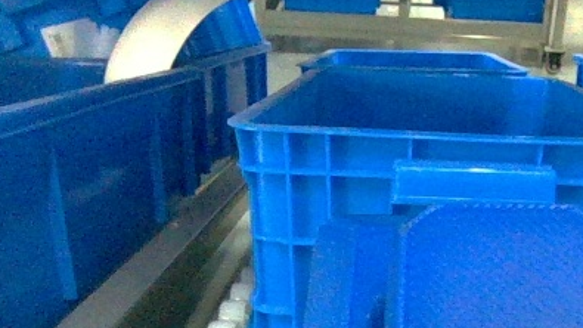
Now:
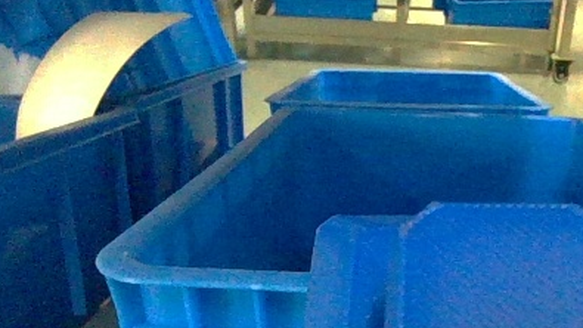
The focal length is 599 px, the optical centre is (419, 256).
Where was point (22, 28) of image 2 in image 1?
[105, 5]
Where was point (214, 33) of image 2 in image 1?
[245, 16]
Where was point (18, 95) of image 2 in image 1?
[101, 58]
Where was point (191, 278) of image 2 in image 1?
[288, 128]
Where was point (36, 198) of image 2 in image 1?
[137, 124]
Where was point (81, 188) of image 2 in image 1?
[162, 124]
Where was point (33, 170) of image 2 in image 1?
[136, 103]
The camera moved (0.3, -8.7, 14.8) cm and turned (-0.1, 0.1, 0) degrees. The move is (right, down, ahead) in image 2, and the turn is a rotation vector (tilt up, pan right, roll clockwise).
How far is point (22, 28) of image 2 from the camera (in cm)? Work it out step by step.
Same point in image 1: (105, 5)
Lens distortion: small
Without the rotation = (105, 5) rotated by (0.1, -0.1, 0) degrees = (103, 4)
Disparity in x = 103 − 22 = 81 px
Pixels from centre = 103 − 419 = -316 px
Depth = (focal length × move right − pixels from centre × move ahead) ÷ disparity = (599 × 0.3 − (-316) × 14.8) ÷ 81 = (179.7 − (-4676.8)) ÷ 81 = 4856.5 ÷ 81 = 60.0 cm
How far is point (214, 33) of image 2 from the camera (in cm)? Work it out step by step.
Same point in image 1: (245, 16)
Lens distortion: small
Without the rotation = (245, 16) rotated by (0.1, -0.1, 0) degrees = (244, 15)
Disparity in x = 244 − 214 = 30 px
Pixels from centre = 244 − 419 = -175 px
Depth = (focal length × move right − pixels from centre × move ahead) ÷ disparity = (599 × 0.3 − (-175) × 14.8) ÷ 30 = (179.7 − (-2590)) ÷ 30 = 2769.7 ÷ 30 = 92.3 cm
